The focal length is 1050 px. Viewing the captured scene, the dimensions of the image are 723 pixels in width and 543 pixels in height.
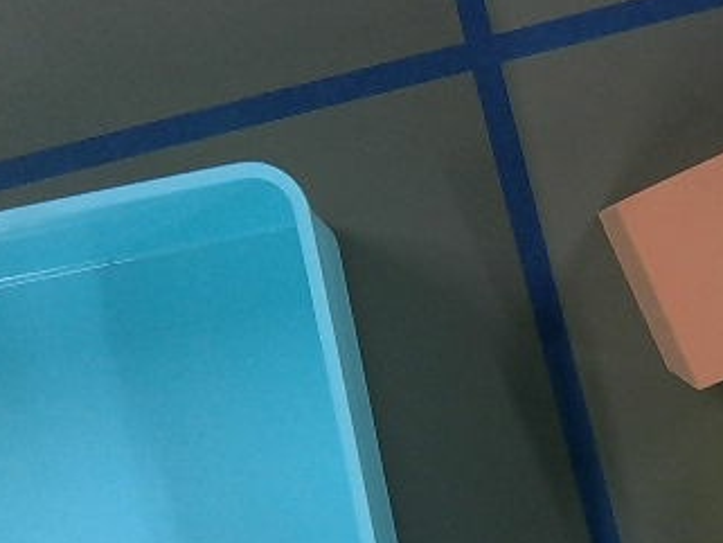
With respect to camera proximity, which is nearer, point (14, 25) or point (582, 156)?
point (582, 156)

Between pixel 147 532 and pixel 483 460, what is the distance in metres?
0.123

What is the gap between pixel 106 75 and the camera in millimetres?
386

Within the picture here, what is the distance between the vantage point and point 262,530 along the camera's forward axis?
0.380 meters

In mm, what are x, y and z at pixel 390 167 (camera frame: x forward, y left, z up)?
(373, -11, 37)

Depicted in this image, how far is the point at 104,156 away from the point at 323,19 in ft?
0.304

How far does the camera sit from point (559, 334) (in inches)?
14.45

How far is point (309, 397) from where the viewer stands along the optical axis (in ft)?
1.238

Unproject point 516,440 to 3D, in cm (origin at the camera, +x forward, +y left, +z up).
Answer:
(37.0, -5.5, -6.0)

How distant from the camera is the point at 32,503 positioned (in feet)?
1.279

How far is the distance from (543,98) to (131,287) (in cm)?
16.1

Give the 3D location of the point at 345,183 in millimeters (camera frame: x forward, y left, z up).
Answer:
(376, 5, 31)

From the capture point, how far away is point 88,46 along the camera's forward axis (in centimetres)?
38.7

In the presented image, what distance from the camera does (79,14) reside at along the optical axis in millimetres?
387

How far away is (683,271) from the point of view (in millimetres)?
305

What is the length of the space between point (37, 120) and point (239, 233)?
0.086 metres

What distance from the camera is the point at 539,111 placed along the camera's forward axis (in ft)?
1.202

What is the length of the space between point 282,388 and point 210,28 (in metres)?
0.131

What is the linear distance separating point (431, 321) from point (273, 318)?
0.056m
